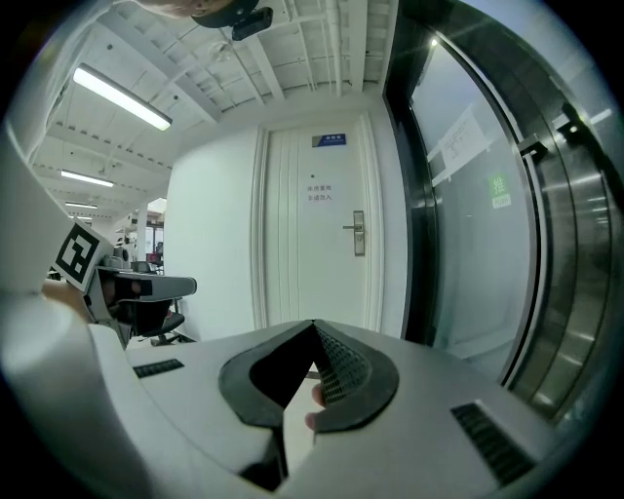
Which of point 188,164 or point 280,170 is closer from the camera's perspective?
point 280,170

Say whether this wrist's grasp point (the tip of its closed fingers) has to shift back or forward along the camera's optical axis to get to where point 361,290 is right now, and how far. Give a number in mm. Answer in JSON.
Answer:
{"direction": "forward", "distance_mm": 961}

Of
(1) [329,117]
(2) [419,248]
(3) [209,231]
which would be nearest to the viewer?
(2) [419,248]

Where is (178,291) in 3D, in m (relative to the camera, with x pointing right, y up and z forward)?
(-0.187, -0.060, 0.158)

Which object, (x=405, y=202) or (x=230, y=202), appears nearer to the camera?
(x=405, y=202)

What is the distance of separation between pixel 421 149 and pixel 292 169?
102.6cm

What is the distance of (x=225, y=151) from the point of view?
1.22 m

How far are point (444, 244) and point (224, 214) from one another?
1705mm

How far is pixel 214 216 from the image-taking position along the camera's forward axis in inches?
48.41

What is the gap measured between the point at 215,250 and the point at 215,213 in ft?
1.15

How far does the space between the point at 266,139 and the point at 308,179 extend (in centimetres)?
61.9

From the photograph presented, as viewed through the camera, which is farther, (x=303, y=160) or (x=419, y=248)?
(x=303, y=160)

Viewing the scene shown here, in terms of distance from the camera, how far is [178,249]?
132.7 centimetres

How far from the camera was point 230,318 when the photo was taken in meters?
1.21

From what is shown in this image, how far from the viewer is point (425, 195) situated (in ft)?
2.86

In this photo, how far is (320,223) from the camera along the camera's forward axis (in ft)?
3.66

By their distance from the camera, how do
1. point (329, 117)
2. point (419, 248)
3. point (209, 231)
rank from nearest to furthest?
point (419, 248)
point (329, 117)
point (209, 231)

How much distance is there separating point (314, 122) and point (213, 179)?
1.12 m

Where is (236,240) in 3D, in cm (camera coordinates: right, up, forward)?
(-66.6, 7.0, 118.7)

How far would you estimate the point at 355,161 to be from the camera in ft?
3.48

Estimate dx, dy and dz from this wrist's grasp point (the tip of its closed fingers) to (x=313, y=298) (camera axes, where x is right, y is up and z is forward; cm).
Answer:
(0.6, -34.6, 102.3)

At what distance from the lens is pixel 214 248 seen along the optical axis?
1229 mm

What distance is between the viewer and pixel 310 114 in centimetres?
108.5

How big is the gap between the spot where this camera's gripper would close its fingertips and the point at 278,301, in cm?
117.9

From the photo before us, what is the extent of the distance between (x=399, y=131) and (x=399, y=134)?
0.03m

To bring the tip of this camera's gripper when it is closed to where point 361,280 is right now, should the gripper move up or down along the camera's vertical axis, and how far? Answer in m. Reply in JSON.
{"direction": "down", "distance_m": 0.187}

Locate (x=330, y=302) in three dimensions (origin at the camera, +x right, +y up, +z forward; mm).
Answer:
(129, -425, 1108)
